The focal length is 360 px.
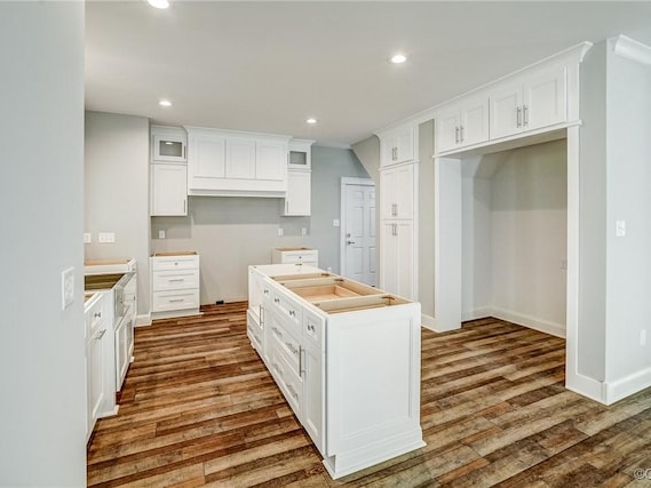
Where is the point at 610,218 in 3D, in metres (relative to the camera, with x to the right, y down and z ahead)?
(2.04, -0.18, 2.53)

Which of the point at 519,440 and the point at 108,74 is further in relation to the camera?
the point at 108,74

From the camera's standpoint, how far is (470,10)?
2204 mm

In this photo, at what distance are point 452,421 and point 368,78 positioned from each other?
286 cm

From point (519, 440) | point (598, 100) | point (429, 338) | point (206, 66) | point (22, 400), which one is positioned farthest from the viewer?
point (429, 338)

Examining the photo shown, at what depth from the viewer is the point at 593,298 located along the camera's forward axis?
2621mm

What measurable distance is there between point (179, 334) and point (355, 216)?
12.1ft

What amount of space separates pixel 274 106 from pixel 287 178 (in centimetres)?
171

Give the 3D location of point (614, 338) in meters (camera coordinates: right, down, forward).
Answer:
(2.13, 0.70, 2.60)

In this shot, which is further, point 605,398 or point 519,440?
point 605,398

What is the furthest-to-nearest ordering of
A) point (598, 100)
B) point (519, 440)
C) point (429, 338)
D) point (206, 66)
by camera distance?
1. point (429, 338)
2. point (206, 66)
3. point (598, 100)
4. point (519, 440)

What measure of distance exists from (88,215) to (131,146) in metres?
0.96

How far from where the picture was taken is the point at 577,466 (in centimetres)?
190

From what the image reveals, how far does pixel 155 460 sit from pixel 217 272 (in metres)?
3.93

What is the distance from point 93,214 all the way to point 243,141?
2156 millimetres

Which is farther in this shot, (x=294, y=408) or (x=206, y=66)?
(x=206, y=66)

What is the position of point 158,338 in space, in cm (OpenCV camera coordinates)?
(-187, 106, 417)

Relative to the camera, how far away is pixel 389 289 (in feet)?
16.6

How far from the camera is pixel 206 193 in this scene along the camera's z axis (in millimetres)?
5327

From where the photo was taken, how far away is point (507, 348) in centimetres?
369

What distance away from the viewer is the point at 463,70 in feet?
10.1

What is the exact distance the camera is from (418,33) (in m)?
2.50

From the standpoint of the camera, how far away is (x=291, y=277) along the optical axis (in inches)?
122
